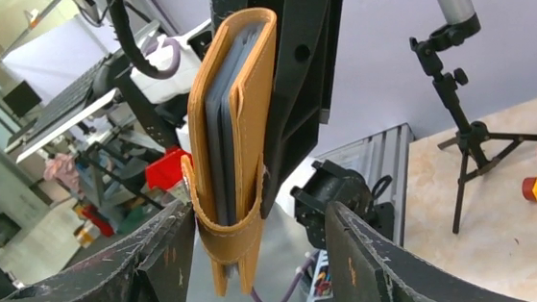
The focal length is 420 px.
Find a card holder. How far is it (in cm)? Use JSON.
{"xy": [230, 240], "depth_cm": 15.1}
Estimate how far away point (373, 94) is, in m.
0.747
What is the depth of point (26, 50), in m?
3.101
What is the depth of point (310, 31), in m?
0.204
